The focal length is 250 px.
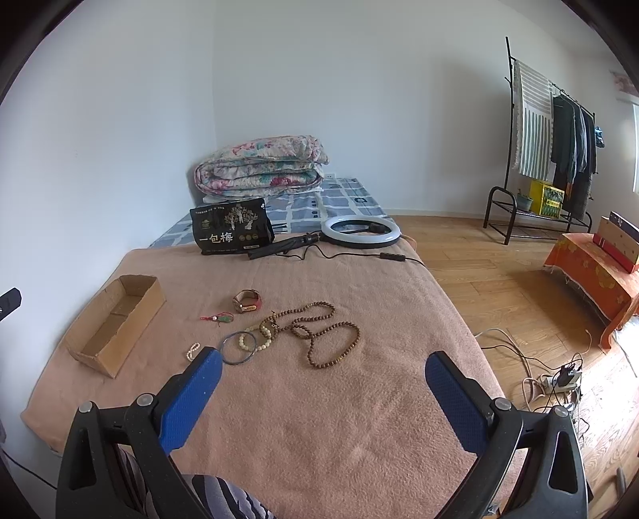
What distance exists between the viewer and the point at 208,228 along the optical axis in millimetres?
655

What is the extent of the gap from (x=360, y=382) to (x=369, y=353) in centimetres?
6.1

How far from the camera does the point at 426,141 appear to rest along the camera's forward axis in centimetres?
153.6

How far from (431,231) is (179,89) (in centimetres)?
185.8

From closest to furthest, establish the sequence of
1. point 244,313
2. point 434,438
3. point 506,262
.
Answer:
point 434,438, point 244,313, point 506,262

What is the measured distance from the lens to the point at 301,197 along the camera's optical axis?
1226 millimetres

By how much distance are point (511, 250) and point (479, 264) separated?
18.34 inches

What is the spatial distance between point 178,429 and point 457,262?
1448 mm

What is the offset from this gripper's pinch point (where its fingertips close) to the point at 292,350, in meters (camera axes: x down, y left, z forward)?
(0.082, 0.049, 0.262)

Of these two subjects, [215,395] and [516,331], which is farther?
[516,331]

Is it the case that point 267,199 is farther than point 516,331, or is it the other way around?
point 267,199

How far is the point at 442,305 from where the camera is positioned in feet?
1.570

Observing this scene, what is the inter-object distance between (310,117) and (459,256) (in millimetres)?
1343

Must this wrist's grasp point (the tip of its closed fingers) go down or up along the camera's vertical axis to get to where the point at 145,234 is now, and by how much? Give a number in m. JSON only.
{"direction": "up", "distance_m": 0.221}

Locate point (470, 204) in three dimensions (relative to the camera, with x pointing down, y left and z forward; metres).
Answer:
(-0.650, -1.302, 1.794)

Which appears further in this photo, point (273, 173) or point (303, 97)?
point (303, 97)

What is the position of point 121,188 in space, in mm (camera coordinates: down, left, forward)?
(-335, 743, 643)

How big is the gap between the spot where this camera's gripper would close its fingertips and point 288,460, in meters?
0.221

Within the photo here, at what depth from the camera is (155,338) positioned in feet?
1.326

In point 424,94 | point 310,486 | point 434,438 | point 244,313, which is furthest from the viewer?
point 424,94

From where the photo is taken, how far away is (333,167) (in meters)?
1.649

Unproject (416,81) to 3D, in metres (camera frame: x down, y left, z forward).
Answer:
(-1.456, -0.700, 1.276)

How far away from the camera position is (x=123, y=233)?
0.684 m

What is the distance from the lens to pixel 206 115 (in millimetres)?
1262

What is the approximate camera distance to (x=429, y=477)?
0.203 m

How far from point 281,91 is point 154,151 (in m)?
1.001

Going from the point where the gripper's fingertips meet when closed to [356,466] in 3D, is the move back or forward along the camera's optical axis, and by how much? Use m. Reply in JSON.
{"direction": "forward", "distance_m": 0.101}
